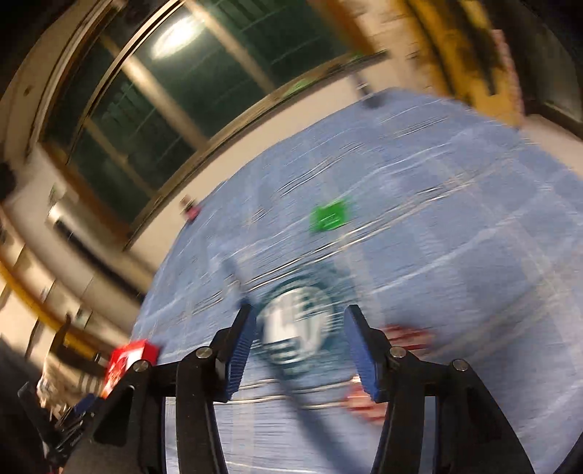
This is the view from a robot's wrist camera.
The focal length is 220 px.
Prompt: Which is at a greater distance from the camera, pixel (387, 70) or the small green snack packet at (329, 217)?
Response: Pixel (387, 70) is deeper.

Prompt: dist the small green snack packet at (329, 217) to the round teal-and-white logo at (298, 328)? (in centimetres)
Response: Just about 14.5 centimetres.

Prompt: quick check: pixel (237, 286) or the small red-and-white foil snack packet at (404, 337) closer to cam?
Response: The small red-and-white foil snack packet at (404, 337) is nearer.

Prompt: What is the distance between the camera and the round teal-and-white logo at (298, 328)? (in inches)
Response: About 8.0 inches from the camera.

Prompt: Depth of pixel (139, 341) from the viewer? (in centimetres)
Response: 31.7 centimetres from the camera.

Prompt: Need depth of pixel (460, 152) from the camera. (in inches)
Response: Somewhere near 8.2 inches.

